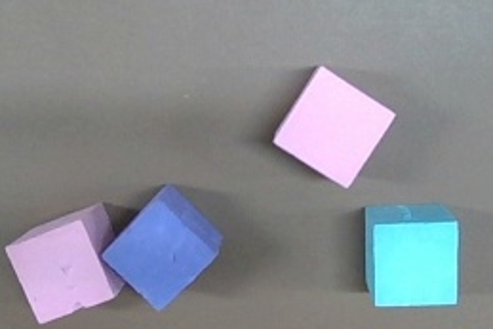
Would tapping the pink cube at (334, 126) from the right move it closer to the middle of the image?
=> Yes
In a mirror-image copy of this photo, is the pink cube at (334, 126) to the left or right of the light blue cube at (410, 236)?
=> Right
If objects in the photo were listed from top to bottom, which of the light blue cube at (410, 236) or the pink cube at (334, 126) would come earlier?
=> The pink cube
